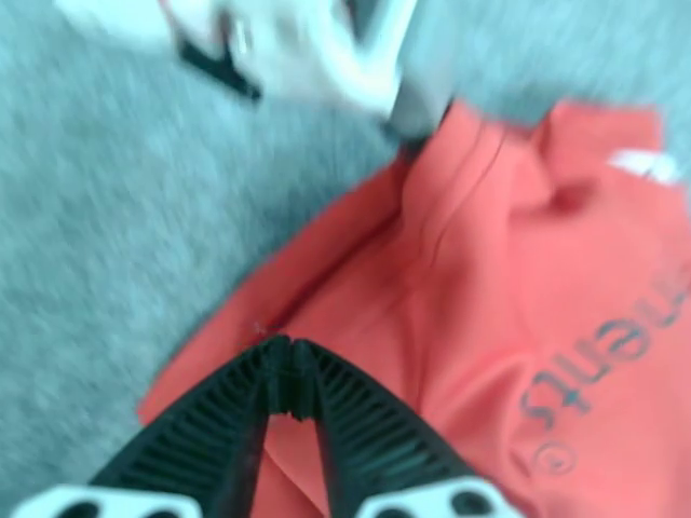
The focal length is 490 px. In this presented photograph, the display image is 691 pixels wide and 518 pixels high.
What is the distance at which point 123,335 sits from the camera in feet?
0.603

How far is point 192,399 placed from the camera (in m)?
0.100

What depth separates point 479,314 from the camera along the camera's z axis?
0.148m

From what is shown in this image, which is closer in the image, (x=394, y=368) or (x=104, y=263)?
(x=394, y=368)

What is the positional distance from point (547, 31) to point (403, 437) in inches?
9.68

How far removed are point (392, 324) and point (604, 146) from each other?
12.0cm

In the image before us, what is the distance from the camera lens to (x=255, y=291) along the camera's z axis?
17.7 centimetres

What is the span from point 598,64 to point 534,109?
0.047 meters

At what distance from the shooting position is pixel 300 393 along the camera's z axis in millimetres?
114

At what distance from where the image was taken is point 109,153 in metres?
0.213

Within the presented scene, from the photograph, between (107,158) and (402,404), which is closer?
(402,404)

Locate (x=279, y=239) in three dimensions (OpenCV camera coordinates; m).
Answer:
(-0.024, -0.006, 0.201)

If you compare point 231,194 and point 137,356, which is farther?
point 231,194

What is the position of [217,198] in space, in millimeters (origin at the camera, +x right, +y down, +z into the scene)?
(-51, -23, 205)

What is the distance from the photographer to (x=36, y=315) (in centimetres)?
18.4

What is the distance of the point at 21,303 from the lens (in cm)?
18.5

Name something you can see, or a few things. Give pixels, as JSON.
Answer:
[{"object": "red shirt", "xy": [475, 271]}]
